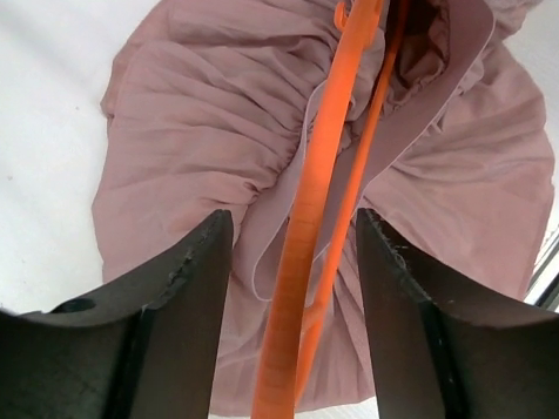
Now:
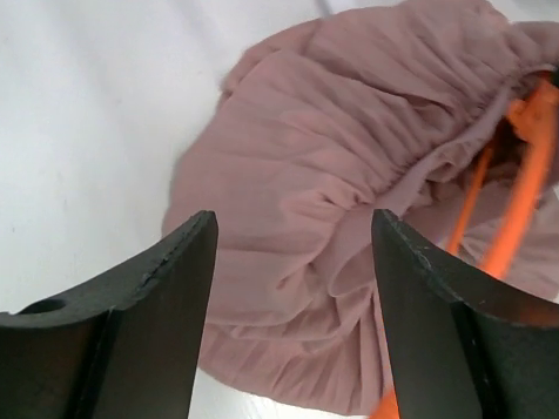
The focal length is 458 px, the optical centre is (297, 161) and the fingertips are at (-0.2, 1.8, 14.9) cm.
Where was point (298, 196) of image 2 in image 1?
[188, 212]
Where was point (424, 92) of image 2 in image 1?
[293, 26]
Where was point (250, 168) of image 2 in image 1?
[142, 195]
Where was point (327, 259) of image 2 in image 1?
[245, 266]
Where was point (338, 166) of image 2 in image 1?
[224, 156]
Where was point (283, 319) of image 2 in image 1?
[251, 333]
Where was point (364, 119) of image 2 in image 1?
[237, 89]
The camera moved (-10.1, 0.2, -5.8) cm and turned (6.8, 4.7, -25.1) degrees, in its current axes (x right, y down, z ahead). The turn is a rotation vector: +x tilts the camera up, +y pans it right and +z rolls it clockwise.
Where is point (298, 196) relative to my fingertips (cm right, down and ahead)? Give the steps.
Same point in image 1: (188, 212)
Lens distortion: small
Corrected for the turn = (188, 212) rotated by (-6.8, -4.7, 25.1) degrees = (123, 206)
Parallax in x = 123 - 298 = -175 px
Pixels from centre = 123 - 297 = -174 px
Depth = (focal length * move right - pixels from centre * move ahead) / parallax = (458 * (-10.1) - (-174) * (-5.8)) / (-175) = (-4625.8 - 1009.2) / (-175) = -5635 / (-175) = 32.2 cm
Right of the camera = (x - centre x) * depth / focal length = (298 - 297) * 32.2 / 458 = 0.1 cm
Down from the camera = (y - centre y) * depth / focal length = (196 - 161) * 32.2 / 458 = 2.5 cm
Offset = (right, down, depth) - fingertips = (0.1, 2.5, 32.2) - (-0.2, 1.8, 14.9) = (0.3, 0.7, 17.3) cm
Between the fingers? no
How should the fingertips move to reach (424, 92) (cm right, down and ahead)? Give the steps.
Same point in image 1: (293, 26)
Lens distortion: small
Corrected for the turn = (293, 26) rotated by (-6.8, -4.7, 25.1) degrees = (302, 84)
Parallax in x = 302 - 424 = -122 px
Pixels from centre = 302 - 297 = 5 px
Depth = (focal length * move right - pixels from centre * move ahead) / parallax = (458 * (-10.1) - 5 * (-5.8)) / (-122) = (-4625.8 - (-29)) / (-122) = -4596.8 / (-122) = 37.7 cm
Right of the camera = (x - centre x) * depth / focal length = (424 - 297) * 37.7 / 458 = 10.5 cm
Down from the camera = (y - centre y) * depth / focal length = (92 - 161) * 37.7 / 458 = -5.7 cm
Offset = (right, down, depth) - fingertips = (10.5, -5.7, 37.7) - (-0.2, 1.8, 14.9) = (10.7, -7.5, 22.8) cm
Between the fingers? no
